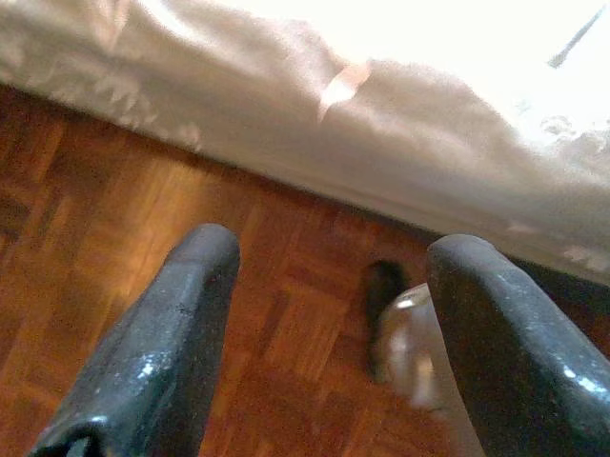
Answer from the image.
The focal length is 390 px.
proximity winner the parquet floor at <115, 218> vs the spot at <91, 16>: spot at <91, 16>
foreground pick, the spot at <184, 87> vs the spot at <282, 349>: spot at <184, 87>
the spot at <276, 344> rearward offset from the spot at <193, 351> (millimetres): 646
